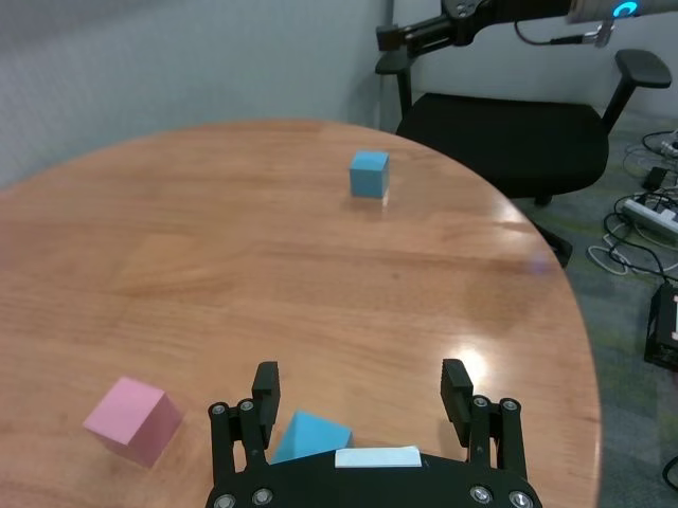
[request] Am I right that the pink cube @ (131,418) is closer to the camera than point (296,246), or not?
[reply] yes
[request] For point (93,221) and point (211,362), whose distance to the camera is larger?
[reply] point (93,221)
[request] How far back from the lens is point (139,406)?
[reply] about 8.4 inches
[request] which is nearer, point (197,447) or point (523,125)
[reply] point (197,447)
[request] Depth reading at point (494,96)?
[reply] about 49.6 inches
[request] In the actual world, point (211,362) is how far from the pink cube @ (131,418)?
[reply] about 2.5 inches
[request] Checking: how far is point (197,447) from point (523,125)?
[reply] about 46.6 inches
